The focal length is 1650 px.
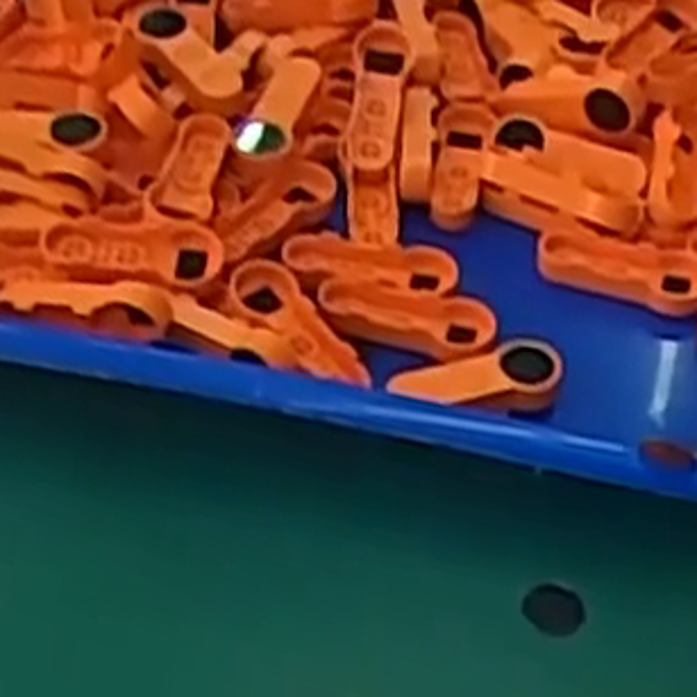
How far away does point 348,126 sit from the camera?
1.655 feet

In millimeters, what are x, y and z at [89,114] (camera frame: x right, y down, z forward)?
(-76, -68, 490)

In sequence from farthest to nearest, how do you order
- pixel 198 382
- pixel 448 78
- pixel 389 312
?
pixel 448 78 > pixel 389 312 > pixel 198 382

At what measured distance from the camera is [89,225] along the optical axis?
46.0 centimetres

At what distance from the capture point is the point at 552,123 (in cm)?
50.4

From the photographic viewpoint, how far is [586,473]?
16.23 inches

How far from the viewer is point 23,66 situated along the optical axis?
496 mm

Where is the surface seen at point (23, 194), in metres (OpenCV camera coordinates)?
(-0.091, -0.043, 0.468)

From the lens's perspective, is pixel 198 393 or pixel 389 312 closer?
pixel 198 393

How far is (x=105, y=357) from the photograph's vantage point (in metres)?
0.417

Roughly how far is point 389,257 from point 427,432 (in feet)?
0.261

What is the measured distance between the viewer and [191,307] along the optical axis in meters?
0.446

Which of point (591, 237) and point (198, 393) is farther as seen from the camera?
point (591, 237)

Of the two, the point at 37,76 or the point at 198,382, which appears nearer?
the point at 198,382

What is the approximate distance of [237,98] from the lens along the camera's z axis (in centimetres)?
49.6

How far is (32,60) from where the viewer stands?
49.7 cm

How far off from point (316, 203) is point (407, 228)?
2.8 centimetres

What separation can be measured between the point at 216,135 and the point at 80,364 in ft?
0.333

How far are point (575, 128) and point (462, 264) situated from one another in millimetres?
63

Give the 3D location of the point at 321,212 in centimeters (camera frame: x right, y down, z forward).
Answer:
(-0.8, -4.0, 48.8)

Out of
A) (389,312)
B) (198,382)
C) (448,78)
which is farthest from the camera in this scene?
(448,78)

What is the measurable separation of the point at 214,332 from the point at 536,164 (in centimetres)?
11.3

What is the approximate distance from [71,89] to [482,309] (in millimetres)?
139
